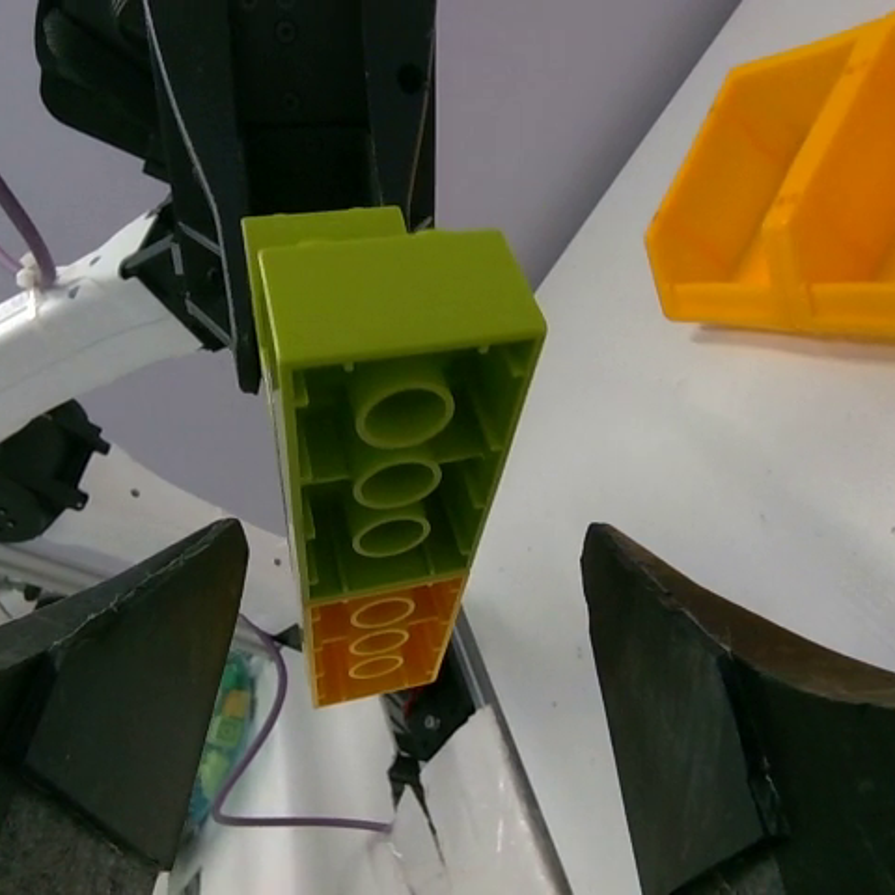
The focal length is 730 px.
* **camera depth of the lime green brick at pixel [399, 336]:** 81 mm
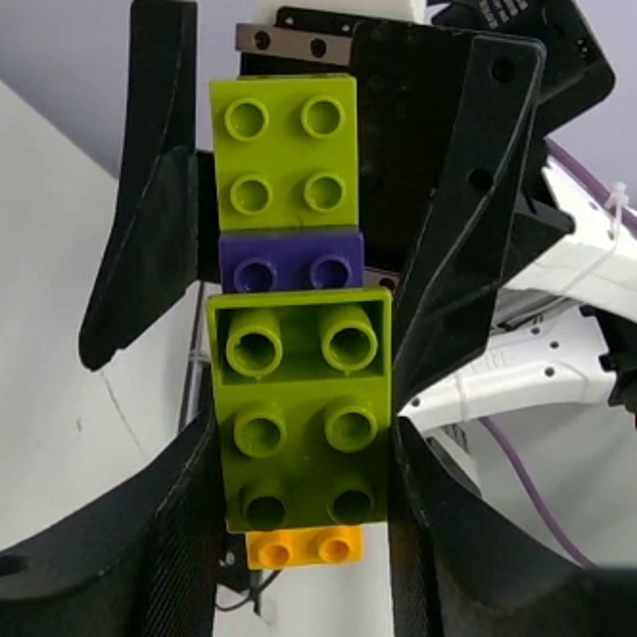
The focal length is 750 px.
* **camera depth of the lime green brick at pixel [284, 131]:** 130 mm
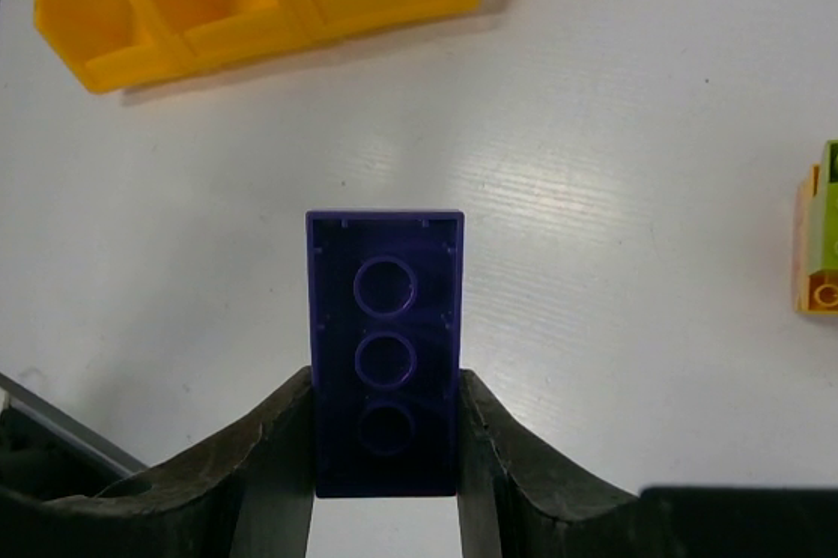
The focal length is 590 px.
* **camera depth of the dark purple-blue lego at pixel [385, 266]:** 121 mm
